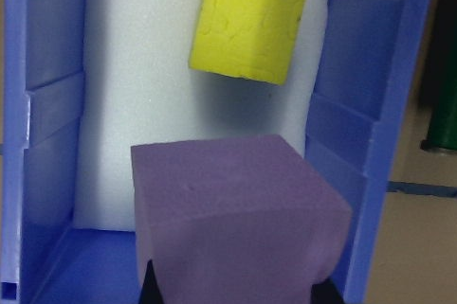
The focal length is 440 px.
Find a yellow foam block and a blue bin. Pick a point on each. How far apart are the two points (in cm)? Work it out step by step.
Yellow foam block: pixel (246, 35), depth ≈ 25.8 cm
Blue bin: pixel (64, 275), depth ≈ 28.7 cm
Offset in the image plane ≈ 19.0 cm
Depth offset = 28.7 - 25.8 = 2.9 cm
Distance = sqrt(offset in the image plane^2 + depth offset^2) = sqrt(19.0^2 + 2.9^2) = 19.2 cm
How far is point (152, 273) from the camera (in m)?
0.131
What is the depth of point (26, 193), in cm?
23.3
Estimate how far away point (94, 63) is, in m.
0.317
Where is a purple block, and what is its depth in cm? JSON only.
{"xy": [241, 227], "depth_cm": 11.8}
